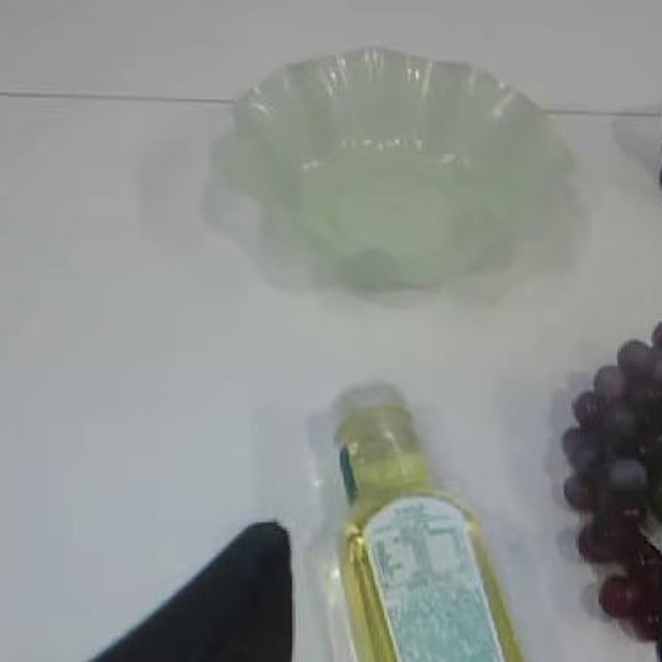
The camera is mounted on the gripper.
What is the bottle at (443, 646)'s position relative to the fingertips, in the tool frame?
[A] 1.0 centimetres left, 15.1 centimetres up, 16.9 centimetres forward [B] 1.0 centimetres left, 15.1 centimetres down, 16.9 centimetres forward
B
